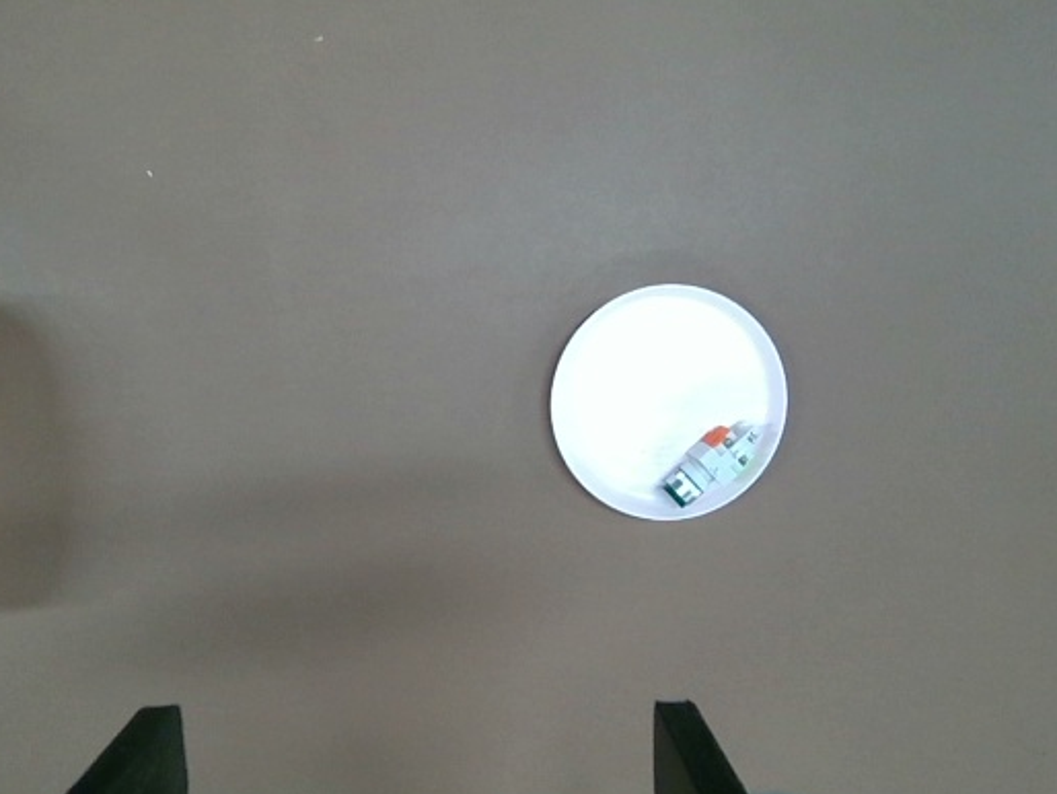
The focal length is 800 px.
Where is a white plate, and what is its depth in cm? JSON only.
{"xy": [669, 363], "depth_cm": 62.8}
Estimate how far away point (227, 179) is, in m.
0.619
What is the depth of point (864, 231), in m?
0.618
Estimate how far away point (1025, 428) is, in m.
0.635
